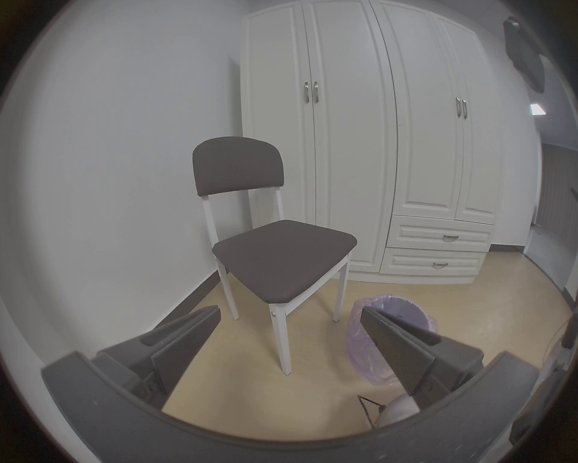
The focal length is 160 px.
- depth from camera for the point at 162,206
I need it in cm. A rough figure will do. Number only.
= 58
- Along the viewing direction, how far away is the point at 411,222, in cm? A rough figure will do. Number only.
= 68
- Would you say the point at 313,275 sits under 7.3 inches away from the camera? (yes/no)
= No
